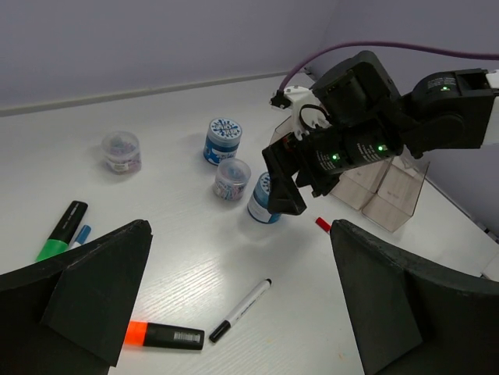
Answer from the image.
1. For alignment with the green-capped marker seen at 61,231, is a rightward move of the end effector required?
nope
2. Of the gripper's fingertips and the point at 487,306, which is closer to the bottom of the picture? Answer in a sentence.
The point at 487,306 is closer to the bottom edge than the gripper's fingertips.
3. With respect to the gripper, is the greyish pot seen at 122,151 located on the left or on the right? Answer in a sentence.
Relative to the gripper, the greyish pot seen at 122,151 is on the left.
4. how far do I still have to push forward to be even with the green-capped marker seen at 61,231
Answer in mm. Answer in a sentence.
The fingertips would come level with the green-capped marker seen at 61,231 after a forward move of 139 millimeters.
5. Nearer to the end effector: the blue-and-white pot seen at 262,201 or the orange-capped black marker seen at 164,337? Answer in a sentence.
Between the orange-capped black marker seen at 164,337 and the blue-and-white pot seen at 262,201, my fingertips are closest to the orange-capped black marker.
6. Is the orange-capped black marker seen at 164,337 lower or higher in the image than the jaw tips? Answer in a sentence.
The orange-capped black marker seen at 164,337 is lower in the image.
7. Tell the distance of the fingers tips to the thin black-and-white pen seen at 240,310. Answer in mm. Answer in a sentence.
The thin black-and-white pen seen at 240,310 sits 311 millimeters from the gripper's fingertips.
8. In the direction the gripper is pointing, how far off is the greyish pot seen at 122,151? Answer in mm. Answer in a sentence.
To be level with the greyish pot seen at 122,151, the gripper must still advance 284 millimeters.
